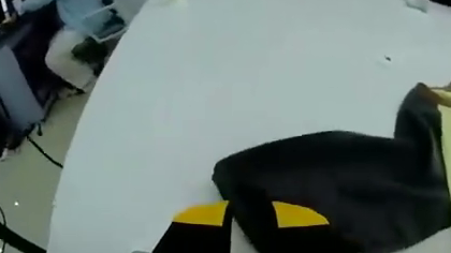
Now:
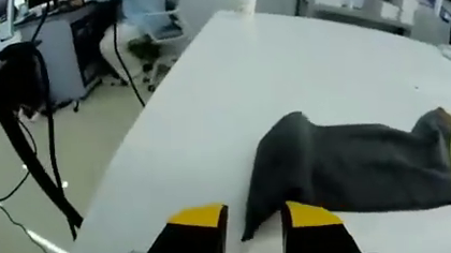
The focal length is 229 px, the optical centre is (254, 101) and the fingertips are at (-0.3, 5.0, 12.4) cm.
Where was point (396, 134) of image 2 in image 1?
[377, 148]
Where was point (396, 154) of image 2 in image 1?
[383, 177]
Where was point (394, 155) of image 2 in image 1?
[381, 180]
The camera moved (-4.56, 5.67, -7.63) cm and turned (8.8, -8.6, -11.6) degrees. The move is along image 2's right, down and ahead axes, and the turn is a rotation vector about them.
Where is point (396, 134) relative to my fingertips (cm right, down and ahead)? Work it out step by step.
In image 1: (377, 148)
Lens distortion: large, but it has little effect on this depth
With the camera's turn undone = (377, 148) rotated by (-8.8, 8.6, 11.6) degrees = (416, 225)
Shift in y = 225 - 134 = 91 px
Pixels from centre = 225 - 101 = 124 px
Depth = (focal length × move down - pixels from centre × move ahead) / shift = (229 × 5.67 - 124 × (-7.63)) / 91 = (1298.43 - (-946.12)) / 91 = 2244.55 / 91 = 24.7 cm
Right of the camera ≈ 18.0 cm
Down from the camera ≈ 4.2 cm
From the fingertips = (right, down, depth) - fingertips = (18.0, 4.2, 24.7) - (-0.3, 5.0, 12.4) = (18.3, -0.8, 12.3) cm
Between the fingers? no
